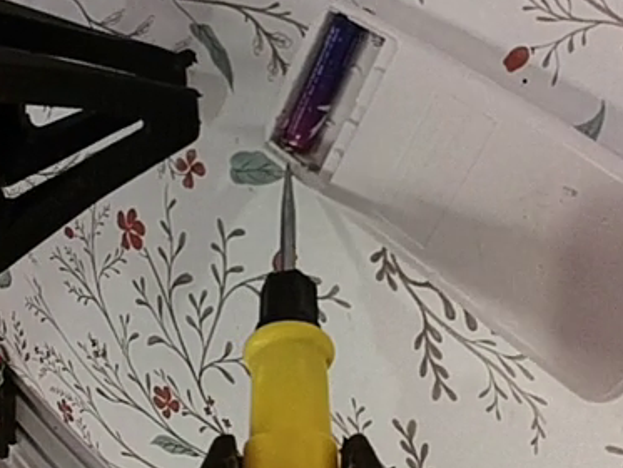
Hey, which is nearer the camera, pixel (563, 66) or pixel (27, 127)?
Pixel (563, 66) is in front.

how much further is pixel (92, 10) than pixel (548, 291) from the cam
11.1 centimetres farther.

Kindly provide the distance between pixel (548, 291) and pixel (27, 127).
I'd say 16.4 centimetres.

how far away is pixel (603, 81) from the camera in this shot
Roughly 13.3 centimetres from the viewpoint.

